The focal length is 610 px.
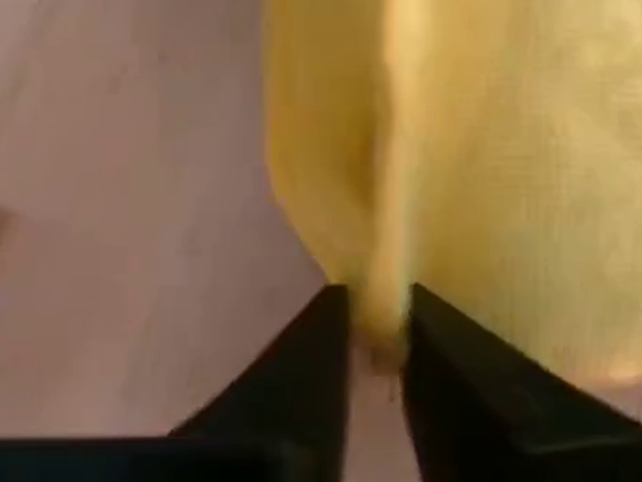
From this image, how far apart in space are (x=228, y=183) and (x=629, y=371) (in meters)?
0.083

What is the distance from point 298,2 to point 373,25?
0.69 inches

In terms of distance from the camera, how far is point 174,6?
13.1 cm

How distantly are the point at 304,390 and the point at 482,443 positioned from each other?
20 millimetres

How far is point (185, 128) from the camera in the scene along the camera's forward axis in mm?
127

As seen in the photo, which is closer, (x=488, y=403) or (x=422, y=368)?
(x=488, y=403)

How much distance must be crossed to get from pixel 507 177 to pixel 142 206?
0.073m

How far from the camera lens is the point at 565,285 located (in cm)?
11.2

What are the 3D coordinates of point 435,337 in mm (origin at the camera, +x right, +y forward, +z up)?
(15, 82, -13)

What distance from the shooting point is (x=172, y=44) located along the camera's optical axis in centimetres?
13.0

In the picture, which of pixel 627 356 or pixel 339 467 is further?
pixel 627 356

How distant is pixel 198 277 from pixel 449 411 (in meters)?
0.063

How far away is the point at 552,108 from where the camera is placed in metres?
0.118

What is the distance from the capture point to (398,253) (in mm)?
111

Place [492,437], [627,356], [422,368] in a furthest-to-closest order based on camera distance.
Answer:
[627,356]
[422,368]
[492,437]

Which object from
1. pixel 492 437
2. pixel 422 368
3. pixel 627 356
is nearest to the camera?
pixel 492 437

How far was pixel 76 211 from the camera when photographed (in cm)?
12.6

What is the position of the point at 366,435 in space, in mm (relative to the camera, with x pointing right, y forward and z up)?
(8, 114, -36)

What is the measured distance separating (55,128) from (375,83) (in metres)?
0.069

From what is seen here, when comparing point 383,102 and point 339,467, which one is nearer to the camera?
point 339,467

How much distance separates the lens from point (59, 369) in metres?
0.121

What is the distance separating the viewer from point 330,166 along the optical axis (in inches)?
4.75

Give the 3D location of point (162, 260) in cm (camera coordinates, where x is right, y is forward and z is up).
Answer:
(-3.2, 12.3, -0.4)
